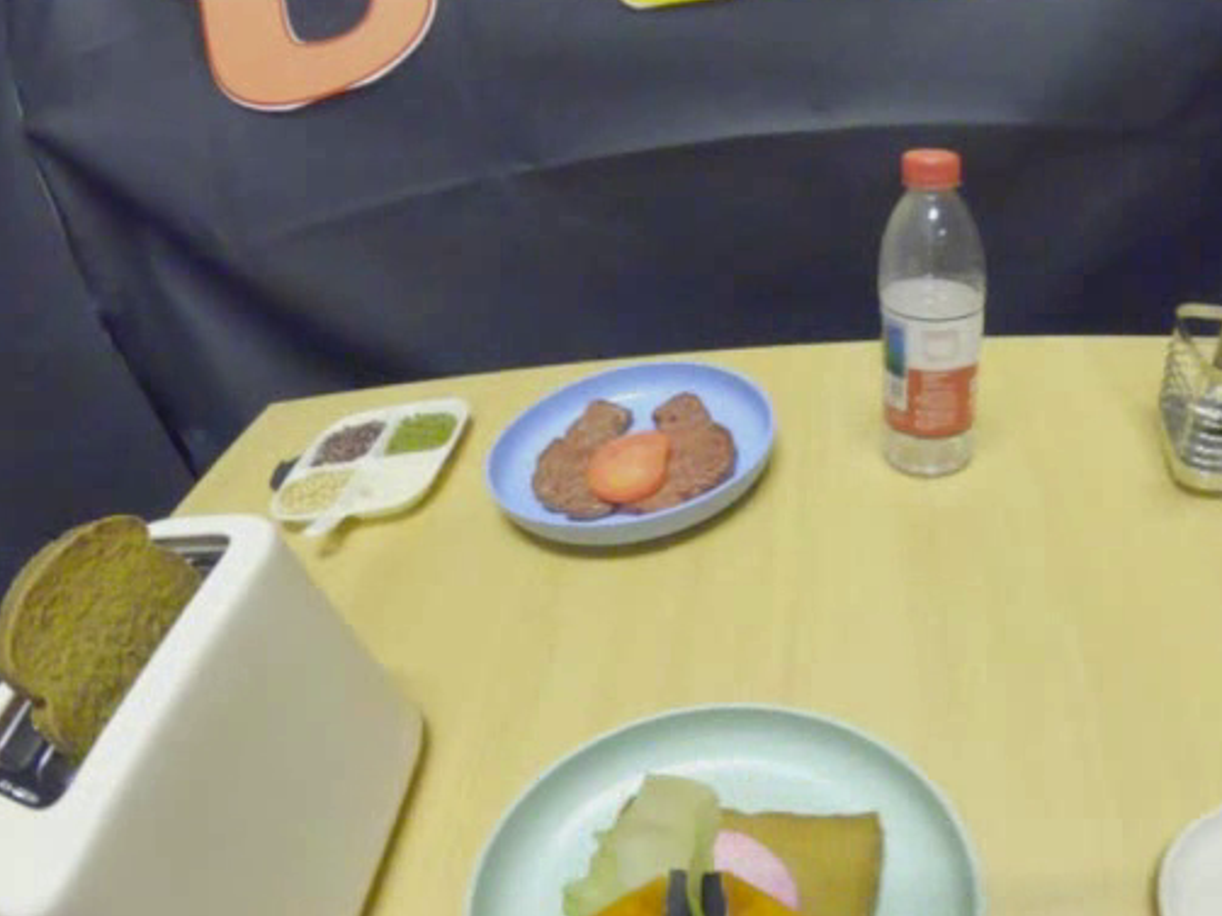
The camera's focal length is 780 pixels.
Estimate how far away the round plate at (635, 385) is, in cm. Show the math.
Real size ~ 21.3 cm
Edge pixels: (494, 494), (774, 414)
Size in pixels = sqrt((774 - 494)**2 + (494 - 414)**2) = 291 px
Depth = focal length * real size / size in pixels = 780 * 21.3 / 291 = 57.1 cm
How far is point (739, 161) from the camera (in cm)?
66.8
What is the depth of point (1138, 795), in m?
0.300
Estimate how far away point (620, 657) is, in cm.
42.4
